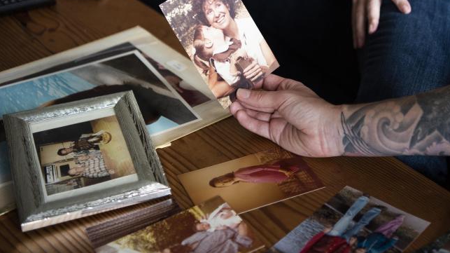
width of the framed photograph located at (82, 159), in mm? 136 millimetres
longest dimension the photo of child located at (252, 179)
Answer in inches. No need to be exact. 5 inches
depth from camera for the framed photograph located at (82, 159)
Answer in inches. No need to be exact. 39 inches
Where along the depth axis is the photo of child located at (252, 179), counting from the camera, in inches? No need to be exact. 40 inches
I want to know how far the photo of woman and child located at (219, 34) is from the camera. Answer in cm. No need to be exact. 106 centimetres
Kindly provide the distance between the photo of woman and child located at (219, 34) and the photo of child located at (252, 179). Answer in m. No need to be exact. 0.15 metres
